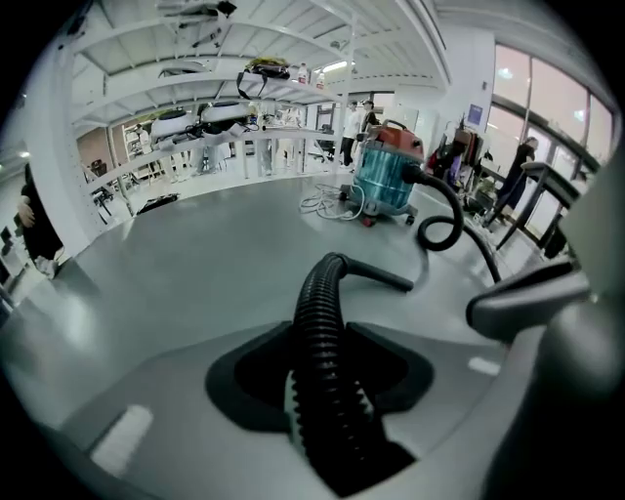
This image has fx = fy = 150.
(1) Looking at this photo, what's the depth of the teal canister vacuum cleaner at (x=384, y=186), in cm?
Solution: 58.8 centimeters
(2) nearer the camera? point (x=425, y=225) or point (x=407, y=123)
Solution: point (x=425, y=225)
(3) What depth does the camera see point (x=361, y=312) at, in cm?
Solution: 32.4 centimeters
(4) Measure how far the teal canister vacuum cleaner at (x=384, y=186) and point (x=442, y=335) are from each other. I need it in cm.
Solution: 58.9 centimeters
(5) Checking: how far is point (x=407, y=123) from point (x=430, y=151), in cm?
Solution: 88.0 centimeters
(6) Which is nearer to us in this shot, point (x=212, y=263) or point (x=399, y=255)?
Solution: point (x=212, y=263)
